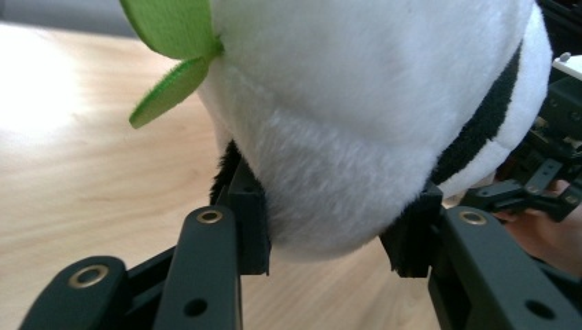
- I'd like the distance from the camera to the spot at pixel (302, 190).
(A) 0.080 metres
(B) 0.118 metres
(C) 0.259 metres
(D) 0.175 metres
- (A) 0.080 metres
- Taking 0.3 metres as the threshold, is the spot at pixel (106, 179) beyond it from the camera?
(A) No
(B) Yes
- (A) No
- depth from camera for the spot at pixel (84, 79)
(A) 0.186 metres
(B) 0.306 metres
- (B) 0.306 metres
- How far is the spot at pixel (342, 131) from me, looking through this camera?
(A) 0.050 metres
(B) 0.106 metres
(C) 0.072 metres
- (C) 0.072 metres
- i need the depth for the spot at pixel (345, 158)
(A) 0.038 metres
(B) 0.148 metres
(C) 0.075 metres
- (C) 0.075 metres
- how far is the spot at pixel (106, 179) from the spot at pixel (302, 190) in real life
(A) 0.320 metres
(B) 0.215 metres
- (B) 0.215 metres
